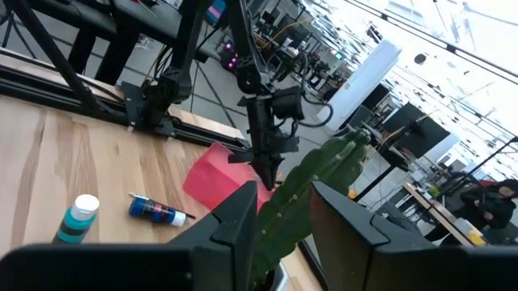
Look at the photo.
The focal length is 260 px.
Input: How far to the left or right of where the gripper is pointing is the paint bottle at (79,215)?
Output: left by 238 mm
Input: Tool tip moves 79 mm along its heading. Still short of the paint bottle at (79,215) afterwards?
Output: yes
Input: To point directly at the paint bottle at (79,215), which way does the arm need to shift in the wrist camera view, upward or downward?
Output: down
